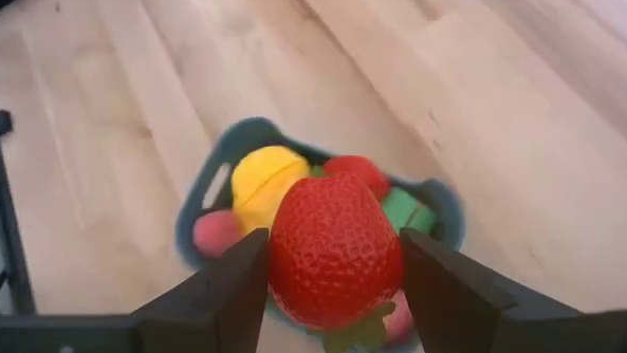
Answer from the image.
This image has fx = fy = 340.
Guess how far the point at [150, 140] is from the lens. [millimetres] 305 mm.
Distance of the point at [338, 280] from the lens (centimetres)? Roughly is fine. 9 cm.
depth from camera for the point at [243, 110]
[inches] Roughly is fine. 12 in.
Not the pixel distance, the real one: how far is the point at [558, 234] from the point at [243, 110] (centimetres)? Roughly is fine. 25 cm.
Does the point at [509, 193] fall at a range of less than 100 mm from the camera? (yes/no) No.
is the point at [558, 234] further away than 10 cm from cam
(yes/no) Yes.
